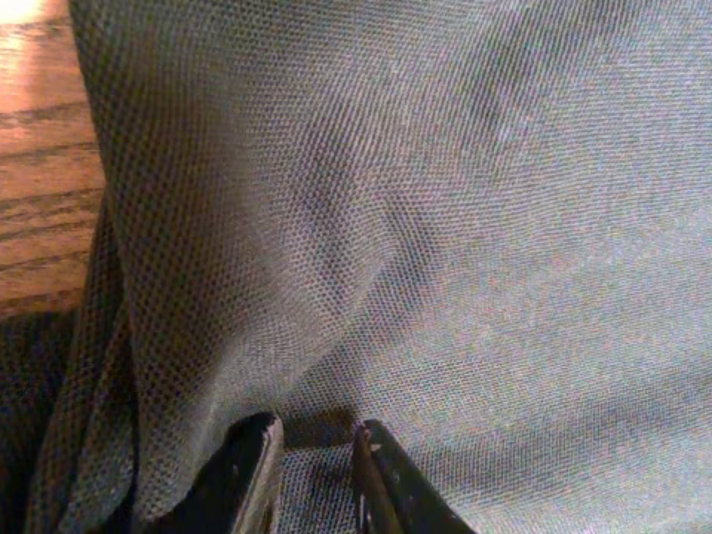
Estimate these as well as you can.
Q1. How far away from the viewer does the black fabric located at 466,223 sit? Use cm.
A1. 9.8cm or so.

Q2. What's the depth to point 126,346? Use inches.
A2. Its depth is about 2.6in.

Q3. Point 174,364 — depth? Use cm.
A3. That's 6.7cm.

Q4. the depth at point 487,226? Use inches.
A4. 3.9in or so.

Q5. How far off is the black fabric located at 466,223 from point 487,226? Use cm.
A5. Estimated: 0.5cm.

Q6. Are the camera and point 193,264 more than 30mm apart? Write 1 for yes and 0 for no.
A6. 1

